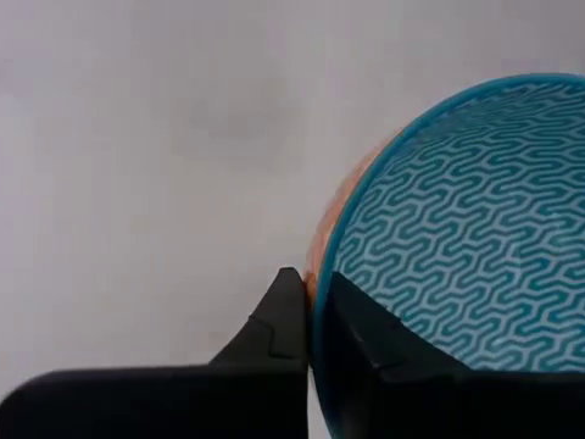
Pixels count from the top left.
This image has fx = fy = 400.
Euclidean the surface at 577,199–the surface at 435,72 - 23.7 cm
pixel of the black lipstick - Can't see any black lipstick
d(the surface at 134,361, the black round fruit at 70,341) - Not in frame
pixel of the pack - Pack not visible
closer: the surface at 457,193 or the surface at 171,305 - The surface at 457,193
